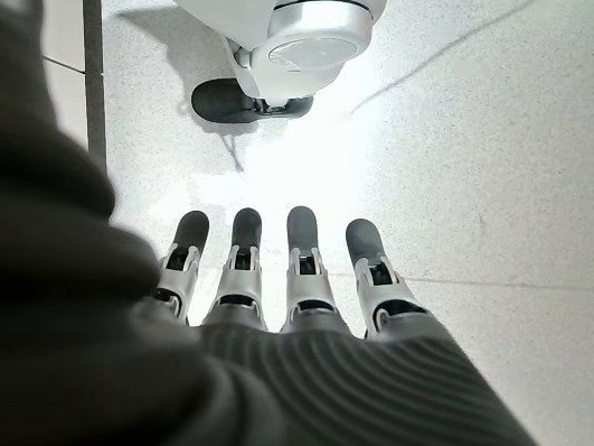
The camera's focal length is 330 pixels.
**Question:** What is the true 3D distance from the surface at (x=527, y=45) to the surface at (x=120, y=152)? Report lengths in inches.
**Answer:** Roughly 25.3 inches

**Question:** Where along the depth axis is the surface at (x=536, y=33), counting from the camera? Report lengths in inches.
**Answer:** Roughly 21.5 inches

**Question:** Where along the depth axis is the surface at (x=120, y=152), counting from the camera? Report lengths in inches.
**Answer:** Roughly 19.8 inches

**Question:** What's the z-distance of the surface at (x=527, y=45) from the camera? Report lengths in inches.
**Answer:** Roughly 21.5 inches

